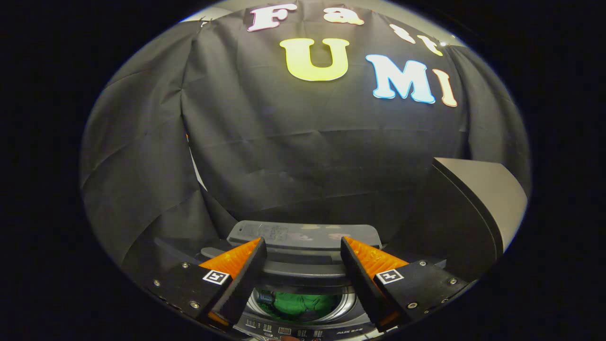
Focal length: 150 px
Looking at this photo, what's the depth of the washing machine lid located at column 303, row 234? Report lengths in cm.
Approx. 35.3 cm.
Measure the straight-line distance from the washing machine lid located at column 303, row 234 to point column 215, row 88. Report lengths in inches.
Approx. 28.0 in.
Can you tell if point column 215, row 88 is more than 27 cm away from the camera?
Yes.
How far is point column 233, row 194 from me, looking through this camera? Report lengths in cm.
Approx. 70.7 cm.
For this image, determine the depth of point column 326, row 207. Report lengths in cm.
Approx. 85.6 cm.
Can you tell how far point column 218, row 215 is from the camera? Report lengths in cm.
Approx. 67.7 cm.
